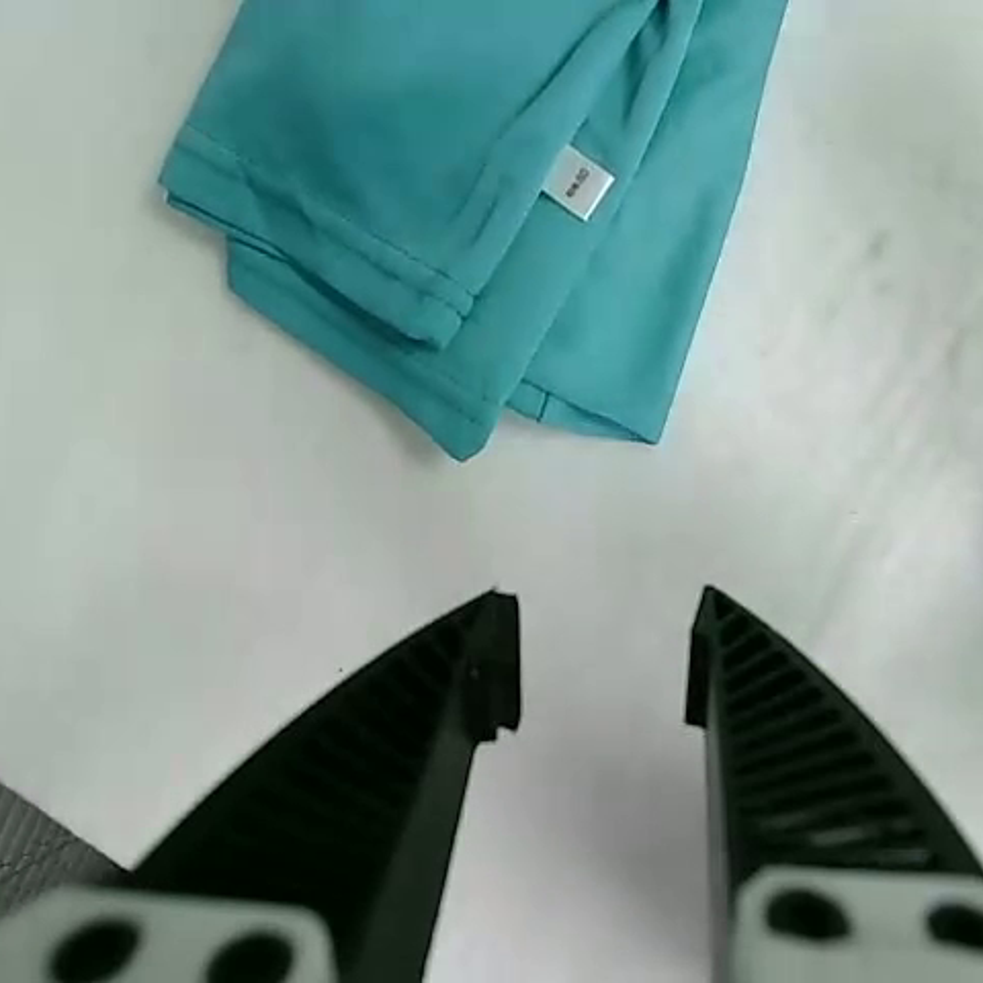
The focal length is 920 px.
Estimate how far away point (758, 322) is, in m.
0.26
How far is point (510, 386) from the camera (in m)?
0.24
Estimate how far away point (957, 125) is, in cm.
24.5
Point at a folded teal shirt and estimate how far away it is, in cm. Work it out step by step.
Position in the image: (482, 185)
Opposite edges: (218, 230), (728, 230)
Size in the image = 728 - 218 = 510 px
Real size ≈ 14.5 cm
Depth = focal length · real size / size in the image = 920 · 14.5 / 510 = 26.2 cm
